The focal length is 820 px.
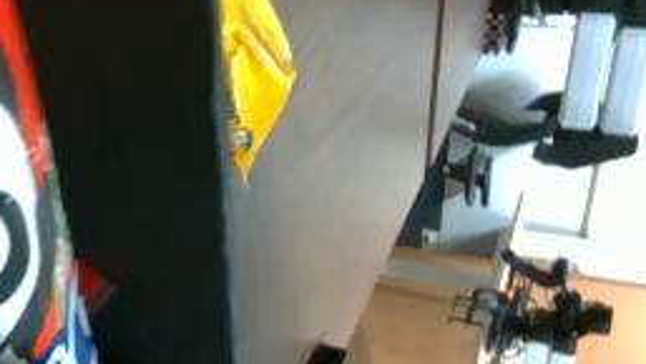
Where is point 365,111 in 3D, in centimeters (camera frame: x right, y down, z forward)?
(2.7, -5.0, 60.7)

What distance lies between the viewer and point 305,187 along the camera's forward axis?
494mm

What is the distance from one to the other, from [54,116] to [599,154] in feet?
4.427

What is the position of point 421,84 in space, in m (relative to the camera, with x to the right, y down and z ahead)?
(0.084, -0.089, 0.796)

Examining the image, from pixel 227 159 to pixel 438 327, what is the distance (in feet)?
7.846

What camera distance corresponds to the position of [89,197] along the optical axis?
0.537 ft

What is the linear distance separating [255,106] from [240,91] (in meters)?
0.012

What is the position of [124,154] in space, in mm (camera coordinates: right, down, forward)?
(-39, -5, 156)

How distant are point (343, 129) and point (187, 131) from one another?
1.336 feet

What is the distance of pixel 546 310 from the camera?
2.210 meters

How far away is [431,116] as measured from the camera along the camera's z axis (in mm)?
891

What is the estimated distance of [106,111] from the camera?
15.2cm

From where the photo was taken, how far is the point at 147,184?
158 millimetres

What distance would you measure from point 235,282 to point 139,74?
0.048 meters

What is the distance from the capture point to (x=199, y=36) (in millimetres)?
139

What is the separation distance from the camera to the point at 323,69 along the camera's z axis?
492 mm

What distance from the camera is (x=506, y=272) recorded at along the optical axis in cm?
227.2
